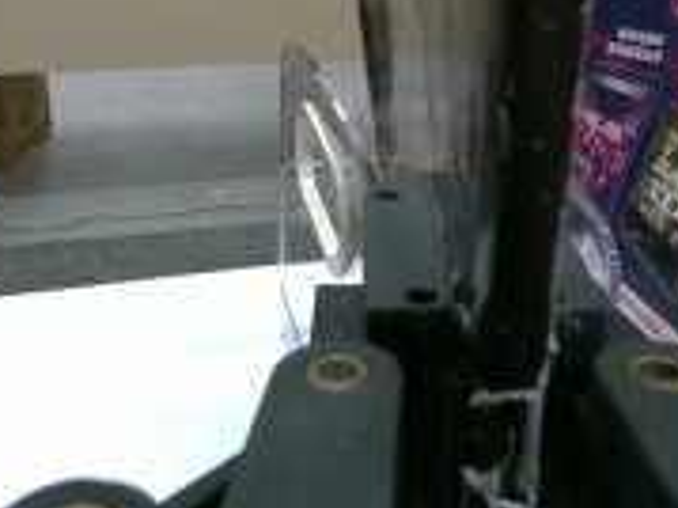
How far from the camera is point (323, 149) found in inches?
10.97

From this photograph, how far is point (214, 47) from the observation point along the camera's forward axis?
1.558 meters

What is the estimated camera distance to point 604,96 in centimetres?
33.8

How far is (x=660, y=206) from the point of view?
0.310 m

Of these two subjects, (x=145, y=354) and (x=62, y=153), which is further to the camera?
(x=62, y=153)

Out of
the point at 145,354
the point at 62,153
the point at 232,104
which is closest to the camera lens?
the point at 145,354

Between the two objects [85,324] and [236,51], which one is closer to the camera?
[85,324]

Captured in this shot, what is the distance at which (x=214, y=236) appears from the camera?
5.556 ft

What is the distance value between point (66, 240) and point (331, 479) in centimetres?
167.0

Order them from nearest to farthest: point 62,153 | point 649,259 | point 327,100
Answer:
point 327,100 → point 649,259 → point 62,153

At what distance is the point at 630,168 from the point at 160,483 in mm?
222

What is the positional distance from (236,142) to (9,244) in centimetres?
64.4

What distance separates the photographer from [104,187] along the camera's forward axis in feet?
6.011

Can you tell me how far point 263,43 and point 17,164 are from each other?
693 millimetres

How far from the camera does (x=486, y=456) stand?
72 millimetres

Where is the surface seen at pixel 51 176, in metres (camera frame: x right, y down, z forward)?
(-0.640, -0.177, 1.859)

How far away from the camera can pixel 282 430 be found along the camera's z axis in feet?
0.216

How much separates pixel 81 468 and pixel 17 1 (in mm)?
1298

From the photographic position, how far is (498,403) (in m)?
0.070

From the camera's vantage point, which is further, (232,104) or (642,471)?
(232,104)

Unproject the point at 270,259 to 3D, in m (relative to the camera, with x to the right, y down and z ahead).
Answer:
(-0.131, 0.008, 1.634)

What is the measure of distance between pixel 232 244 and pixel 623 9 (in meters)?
1.387

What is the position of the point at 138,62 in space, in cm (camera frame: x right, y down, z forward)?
(-37.7, -36.3, 154.3)
